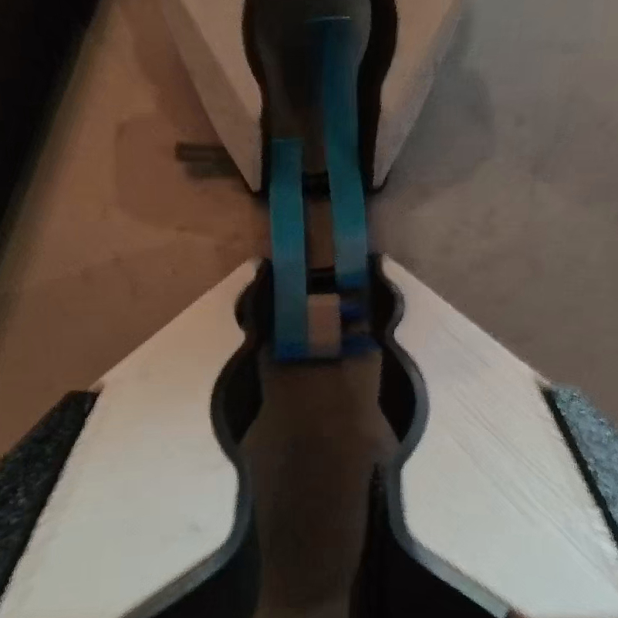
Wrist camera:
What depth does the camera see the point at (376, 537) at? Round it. 15 centimeters
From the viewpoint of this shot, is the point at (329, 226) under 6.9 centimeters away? nope
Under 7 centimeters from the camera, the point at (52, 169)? nope
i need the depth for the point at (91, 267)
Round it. 16 centimeters
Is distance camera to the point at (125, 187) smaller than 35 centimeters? yep
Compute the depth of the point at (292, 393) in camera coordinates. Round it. 15 centimeters
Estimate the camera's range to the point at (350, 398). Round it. 15 centimeters
